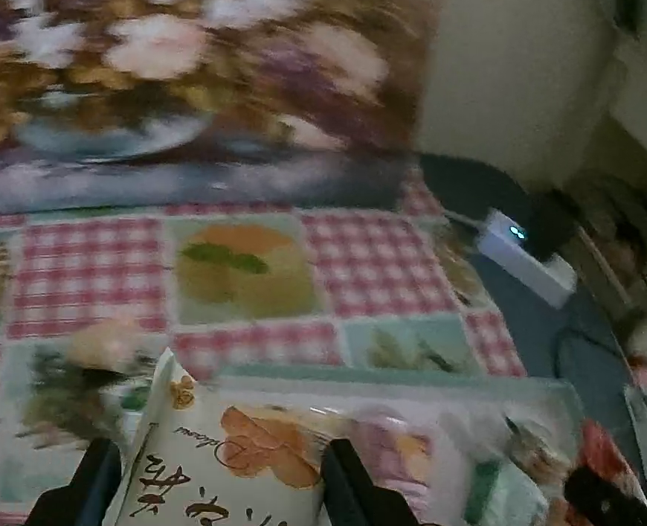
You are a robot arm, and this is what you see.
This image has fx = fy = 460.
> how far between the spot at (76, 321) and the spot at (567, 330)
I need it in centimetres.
45.7 cm.
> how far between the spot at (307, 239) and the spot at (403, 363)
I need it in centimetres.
13.8 cm.
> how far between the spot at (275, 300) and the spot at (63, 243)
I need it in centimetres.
18.3 cm.
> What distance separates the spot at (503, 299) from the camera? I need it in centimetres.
42.7 cm.
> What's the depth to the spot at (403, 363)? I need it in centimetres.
34.1 cm.
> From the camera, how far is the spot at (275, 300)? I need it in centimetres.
34.9 cm.
